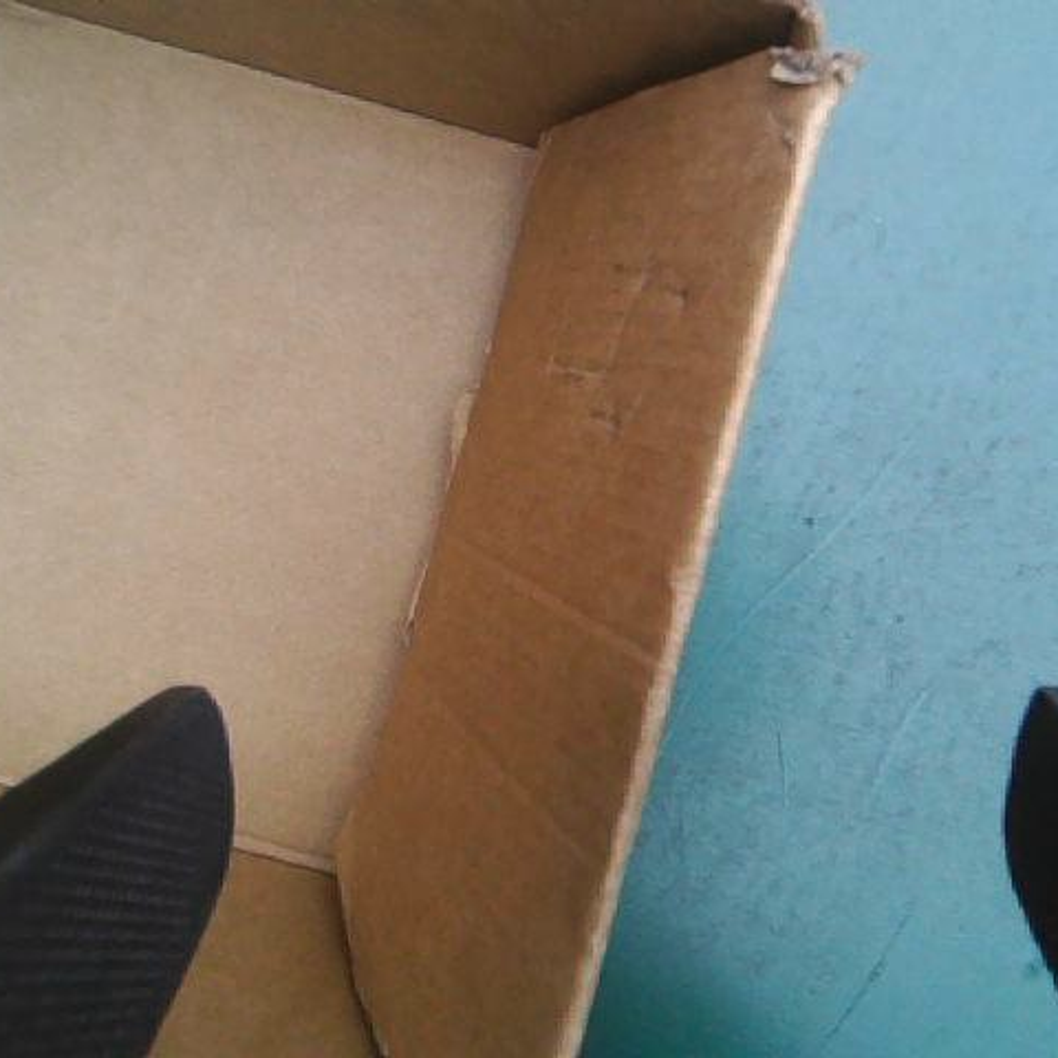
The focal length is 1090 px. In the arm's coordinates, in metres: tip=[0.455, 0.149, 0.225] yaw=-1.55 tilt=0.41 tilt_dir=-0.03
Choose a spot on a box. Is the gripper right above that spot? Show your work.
Box: at (212, 287)
Going straight down, the gripper lands at: (607, 717)
Offset right in the image ~ -0.093 m
Offset up in the image ~ 0.083 m
Image right, in the arm's axes = (cos(yaw), sin(yaw)) = (cos(-1.55), sin(-1.55)) = (0.021, -1.000)
Image up, in the arm's axes = (-sin(yaw), cos(yaw)) = (1.000, 0.021)
Move = offset right * image right + offset up * image up = -0.093 * (0.021, -1.000) + 0.083 * (1.000, 0.021) = (0.081, 0.095) m
Goal = tip + move = (0.455, 0.149) + (0.081, 0.095) = (0.536, 0.244) m
Distance to move = sqrt(0.081**2 + 0.095**2) = 0.125 m
Lined up (within 0.02 m)? 0.125 >= 0.02, so no
